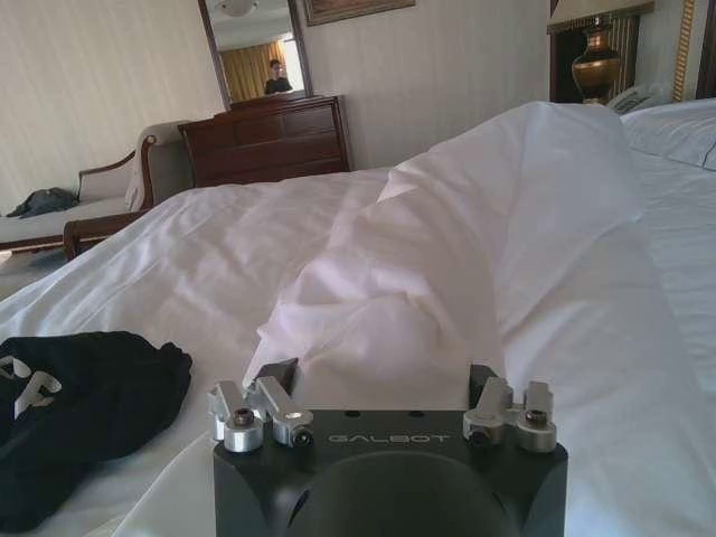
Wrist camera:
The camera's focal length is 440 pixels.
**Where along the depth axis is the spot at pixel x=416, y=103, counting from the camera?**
342.1 centimetres.

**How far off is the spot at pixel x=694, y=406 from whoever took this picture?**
31.3 centimetres.

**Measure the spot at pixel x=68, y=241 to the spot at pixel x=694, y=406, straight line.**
211.5 centimetres.

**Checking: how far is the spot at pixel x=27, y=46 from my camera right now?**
342.8 centimetres.

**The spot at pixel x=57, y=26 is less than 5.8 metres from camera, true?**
Yes.

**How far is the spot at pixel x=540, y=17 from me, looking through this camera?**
312.8 centimetres.

